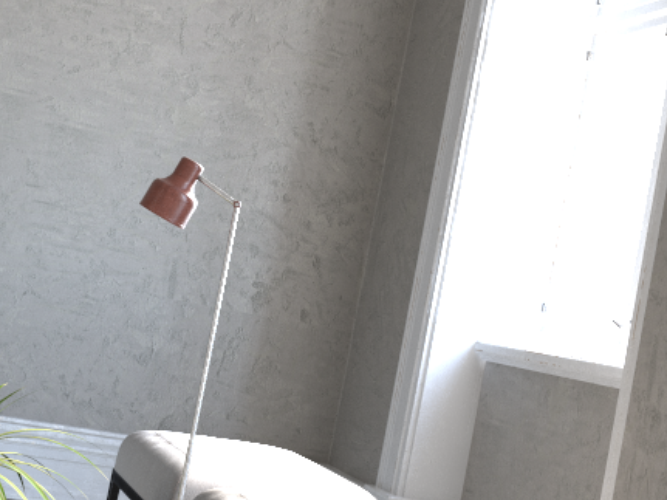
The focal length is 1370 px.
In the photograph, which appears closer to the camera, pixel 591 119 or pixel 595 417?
pixel 595 417

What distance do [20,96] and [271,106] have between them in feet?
3.24

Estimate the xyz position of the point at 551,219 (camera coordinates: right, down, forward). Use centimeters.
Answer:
(80, -11, 499)

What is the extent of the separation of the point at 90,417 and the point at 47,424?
0.58 feet

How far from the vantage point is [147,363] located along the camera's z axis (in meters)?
5.43

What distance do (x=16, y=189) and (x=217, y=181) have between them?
78 centimetres

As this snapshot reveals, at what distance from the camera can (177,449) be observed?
12.2 ft

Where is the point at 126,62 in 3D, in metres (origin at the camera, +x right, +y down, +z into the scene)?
(-0.81, -0.73, 5.39)

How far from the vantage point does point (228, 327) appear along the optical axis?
553 centimetres

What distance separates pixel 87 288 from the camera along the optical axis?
5352 mm

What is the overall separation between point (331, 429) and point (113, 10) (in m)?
1.90

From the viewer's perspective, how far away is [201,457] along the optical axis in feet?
11.7

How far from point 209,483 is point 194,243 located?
215cm

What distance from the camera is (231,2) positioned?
5.51 m

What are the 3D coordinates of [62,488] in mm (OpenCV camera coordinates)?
(-1040, 916, 5314)

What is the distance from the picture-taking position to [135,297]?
17.8ft

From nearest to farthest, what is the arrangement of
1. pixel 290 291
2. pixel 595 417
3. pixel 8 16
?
pixel 595 417, pixel 8 16, pixel 290 291

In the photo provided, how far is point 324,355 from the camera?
5.65 metres

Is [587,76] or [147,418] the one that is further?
[147,418]

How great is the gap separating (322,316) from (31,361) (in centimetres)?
118

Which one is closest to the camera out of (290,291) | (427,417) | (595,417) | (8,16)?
(595,417)

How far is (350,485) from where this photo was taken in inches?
143
